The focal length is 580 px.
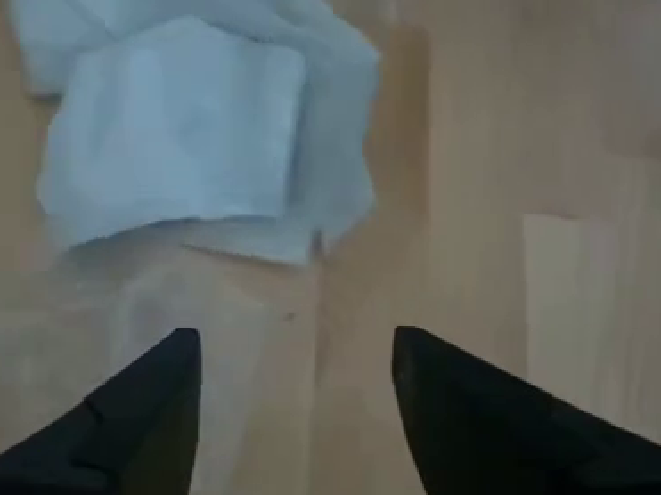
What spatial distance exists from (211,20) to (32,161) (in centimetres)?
8.7

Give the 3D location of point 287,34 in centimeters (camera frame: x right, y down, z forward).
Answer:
(-1.7, -8.3, 22.4)

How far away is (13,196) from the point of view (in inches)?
7.26

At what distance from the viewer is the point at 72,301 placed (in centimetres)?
18.3

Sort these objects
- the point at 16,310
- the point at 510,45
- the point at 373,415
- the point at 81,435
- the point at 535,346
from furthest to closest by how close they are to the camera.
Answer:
1. the point at 510,45
2. the point at 535,346
3. the point at 373,415
4. the point at 16,310
5. the point at 81,435

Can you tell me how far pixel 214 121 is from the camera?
0.195 meters

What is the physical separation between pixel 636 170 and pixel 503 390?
23.8 centimetres

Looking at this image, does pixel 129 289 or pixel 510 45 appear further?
pixel 510 45

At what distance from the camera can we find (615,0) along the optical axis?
0.306 meters

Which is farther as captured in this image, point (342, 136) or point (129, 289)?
point (342, 136)

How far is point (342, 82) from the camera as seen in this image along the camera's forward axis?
0.764ft

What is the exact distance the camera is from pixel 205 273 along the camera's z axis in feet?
0.660

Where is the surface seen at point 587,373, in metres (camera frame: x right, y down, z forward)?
(0.102, 0.051, 0.246)

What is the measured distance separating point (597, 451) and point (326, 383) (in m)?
0.146

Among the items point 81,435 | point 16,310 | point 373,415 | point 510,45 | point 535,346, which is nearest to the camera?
point 81,435

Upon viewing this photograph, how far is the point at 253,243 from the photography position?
0.210m

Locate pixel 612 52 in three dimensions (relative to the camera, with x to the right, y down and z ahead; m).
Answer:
(0.133, -0.093, 0.296)

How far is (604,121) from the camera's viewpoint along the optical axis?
0.928 feet

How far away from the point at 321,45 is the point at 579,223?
0.134m

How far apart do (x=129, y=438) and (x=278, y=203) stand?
0.142m

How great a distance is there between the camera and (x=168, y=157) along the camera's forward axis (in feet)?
0.616

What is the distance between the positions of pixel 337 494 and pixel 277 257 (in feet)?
0.279

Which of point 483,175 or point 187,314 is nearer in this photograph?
point 187,314
